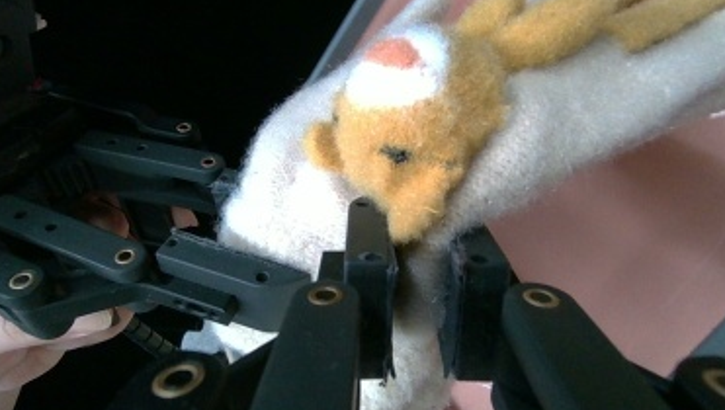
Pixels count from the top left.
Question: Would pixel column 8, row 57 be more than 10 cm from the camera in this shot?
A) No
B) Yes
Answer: B)

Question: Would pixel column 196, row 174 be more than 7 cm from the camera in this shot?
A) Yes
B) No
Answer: A)

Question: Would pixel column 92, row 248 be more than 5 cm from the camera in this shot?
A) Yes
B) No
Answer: A)

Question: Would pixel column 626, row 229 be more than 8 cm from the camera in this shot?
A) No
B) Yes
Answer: B)

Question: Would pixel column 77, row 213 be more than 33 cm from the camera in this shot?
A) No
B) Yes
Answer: A)

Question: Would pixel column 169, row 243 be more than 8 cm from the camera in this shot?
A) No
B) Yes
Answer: B)

